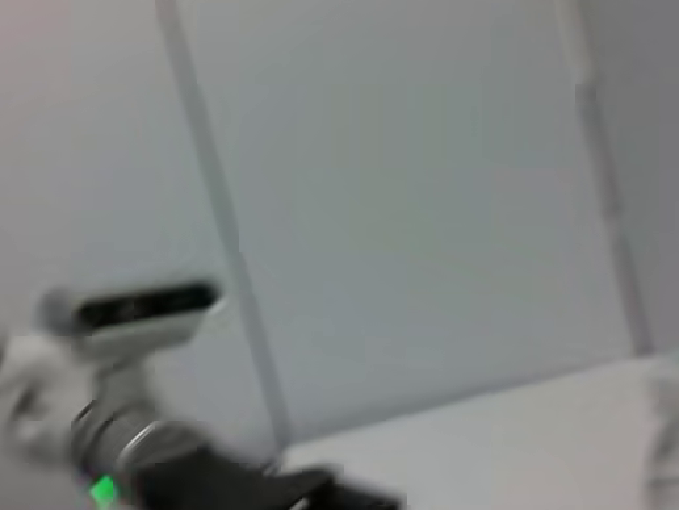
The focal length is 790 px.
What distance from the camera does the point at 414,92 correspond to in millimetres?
811

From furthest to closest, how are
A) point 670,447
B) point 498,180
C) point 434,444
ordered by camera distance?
1. point 498,180
2. point 434,444
3. point 670,447

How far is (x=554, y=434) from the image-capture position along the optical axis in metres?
0.72

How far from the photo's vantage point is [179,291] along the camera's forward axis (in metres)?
0.43

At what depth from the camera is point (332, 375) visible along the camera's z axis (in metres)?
0.84

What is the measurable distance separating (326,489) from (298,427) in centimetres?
49.7

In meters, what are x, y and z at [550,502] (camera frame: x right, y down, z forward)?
(0.156, 0.183, 0.599)

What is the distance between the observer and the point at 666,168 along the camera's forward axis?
28.94 inches

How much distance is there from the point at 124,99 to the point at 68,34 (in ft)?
0.26

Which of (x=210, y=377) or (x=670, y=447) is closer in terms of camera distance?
(x=670, y=447)

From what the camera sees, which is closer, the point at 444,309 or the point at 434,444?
the point at 434,444

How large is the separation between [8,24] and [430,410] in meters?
0.56

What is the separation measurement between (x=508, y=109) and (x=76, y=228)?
0.45m

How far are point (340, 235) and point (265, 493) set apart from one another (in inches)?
19.27

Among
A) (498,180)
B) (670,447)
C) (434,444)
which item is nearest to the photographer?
(670,447)

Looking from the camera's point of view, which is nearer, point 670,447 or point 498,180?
point 670,447

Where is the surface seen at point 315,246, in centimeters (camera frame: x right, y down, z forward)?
(-2.4, -0.9, 81.9)

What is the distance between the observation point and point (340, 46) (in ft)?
2.61

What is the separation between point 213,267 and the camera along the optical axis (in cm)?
80.8

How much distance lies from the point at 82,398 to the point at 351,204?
1.451 ft

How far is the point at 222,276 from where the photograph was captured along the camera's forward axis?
0.81m

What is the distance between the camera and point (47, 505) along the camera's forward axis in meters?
0.81

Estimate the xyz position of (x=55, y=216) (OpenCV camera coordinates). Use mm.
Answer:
(-278, -38, 782)
